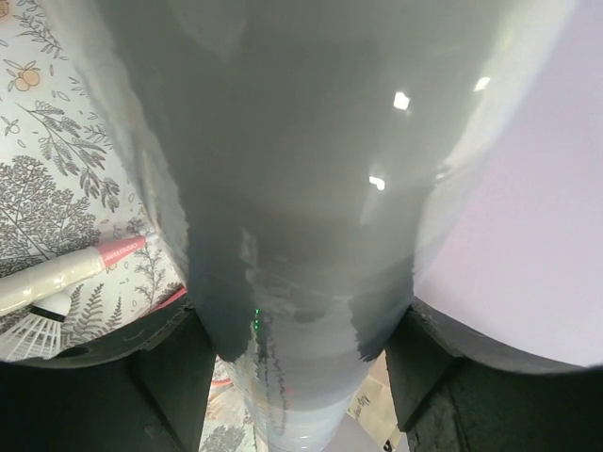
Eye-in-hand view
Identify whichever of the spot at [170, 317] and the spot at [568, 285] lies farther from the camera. spot at [568, 285]
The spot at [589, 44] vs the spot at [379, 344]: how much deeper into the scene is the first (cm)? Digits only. 28.5
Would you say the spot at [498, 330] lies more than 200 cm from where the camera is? no
